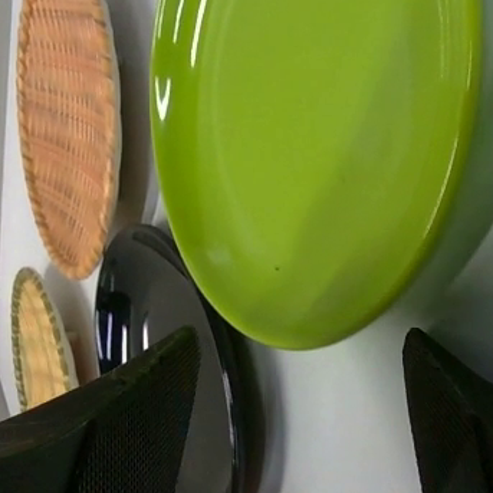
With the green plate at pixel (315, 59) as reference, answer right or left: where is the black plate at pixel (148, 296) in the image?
left
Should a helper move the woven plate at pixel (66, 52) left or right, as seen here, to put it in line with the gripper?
right
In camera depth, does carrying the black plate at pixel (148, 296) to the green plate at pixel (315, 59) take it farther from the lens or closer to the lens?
closer
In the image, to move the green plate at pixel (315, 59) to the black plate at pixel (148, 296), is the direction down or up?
down
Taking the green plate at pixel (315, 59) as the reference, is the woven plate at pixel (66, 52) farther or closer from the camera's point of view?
farther
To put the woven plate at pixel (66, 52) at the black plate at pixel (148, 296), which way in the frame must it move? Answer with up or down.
down
